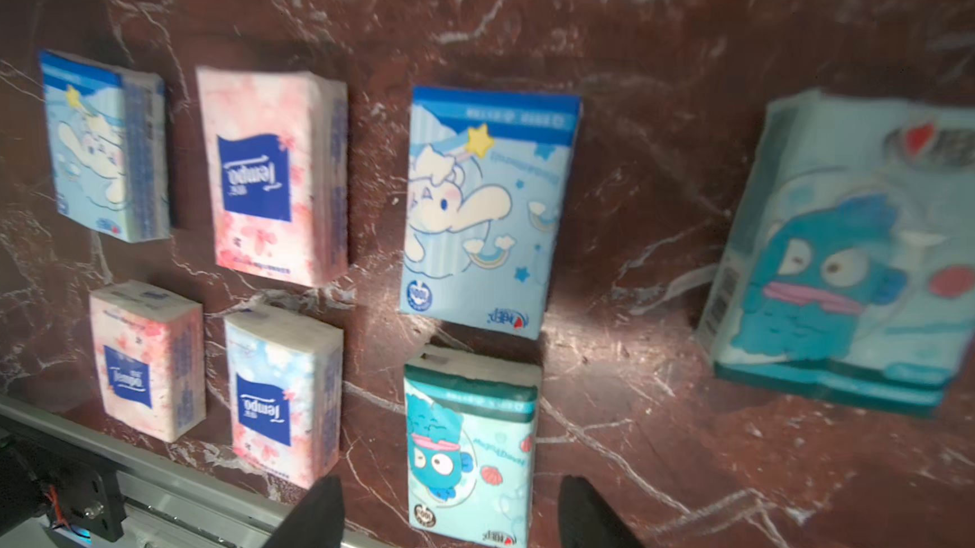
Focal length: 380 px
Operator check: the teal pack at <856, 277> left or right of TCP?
Right
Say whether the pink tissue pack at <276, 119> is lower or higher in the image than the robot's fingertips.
Higher
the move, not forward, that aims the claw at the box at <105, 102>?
Left by 15.1 cm, up by 7.9 cm
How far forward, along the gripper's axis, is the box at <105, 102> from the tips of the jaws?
11.5 cm
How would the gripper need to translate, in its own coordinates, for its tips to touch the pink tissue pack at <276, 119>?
Left by 6.3 cm, up by 7.6 cm, forward by 8.2 cm
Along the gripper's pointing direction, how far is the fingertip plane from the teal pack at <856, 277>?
2.2 cm
